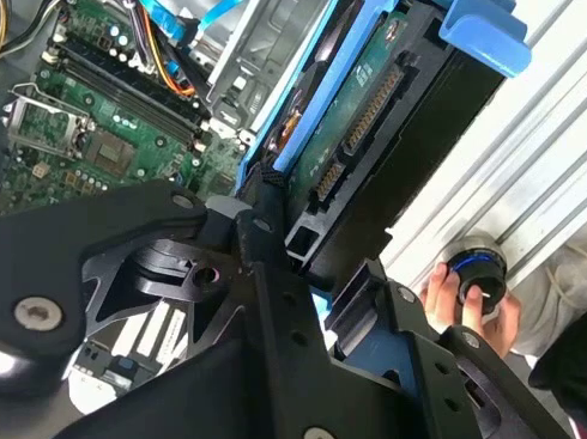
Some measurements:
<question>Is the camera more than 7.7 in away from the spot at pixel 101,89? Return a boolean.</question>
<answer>True</answer>
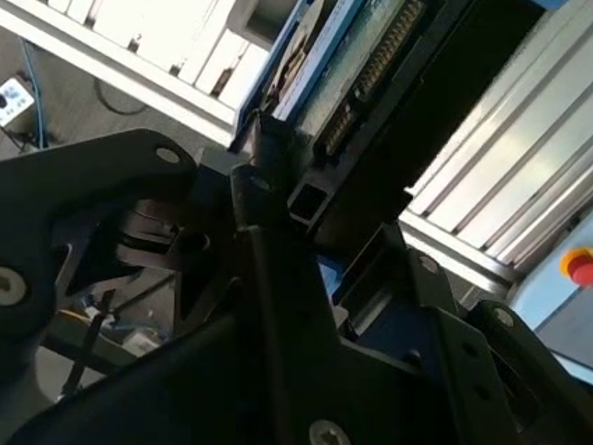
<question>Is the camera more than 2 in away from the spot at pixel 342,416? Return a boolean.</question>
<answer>True</answer>
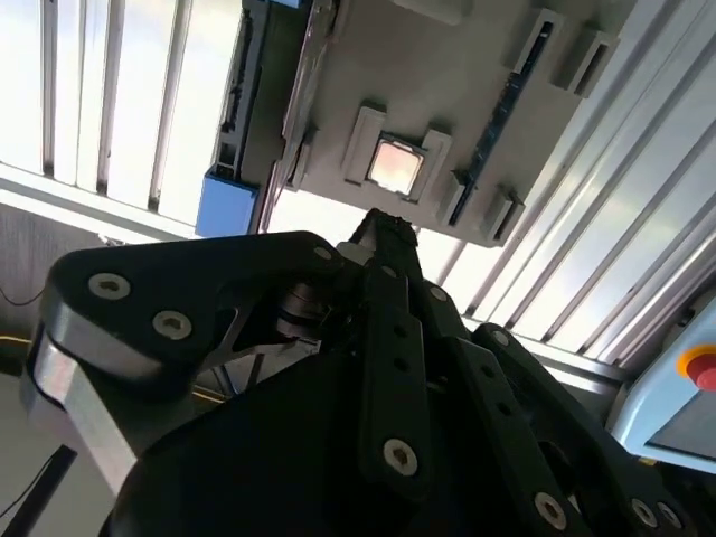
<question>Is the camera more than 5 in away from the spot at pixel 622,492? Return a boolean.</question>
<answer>False</answer>
